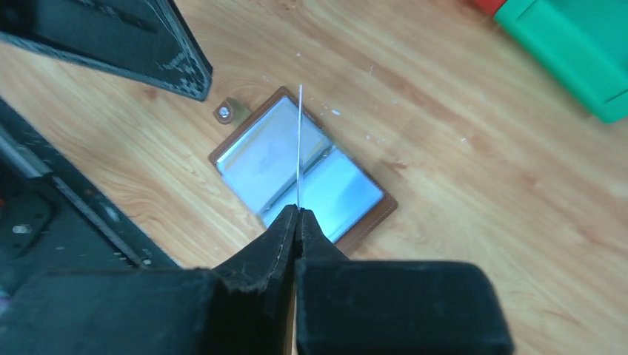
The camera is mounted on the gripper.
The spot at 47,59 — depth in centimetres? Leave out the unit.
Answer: 36.3
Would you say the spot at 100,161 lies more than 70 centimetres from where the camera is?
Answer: nope
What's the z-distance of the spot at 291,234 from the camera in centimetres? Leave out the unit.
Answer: 10.7
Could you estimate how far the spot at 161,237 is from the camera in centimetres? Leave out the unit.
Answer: 31.8
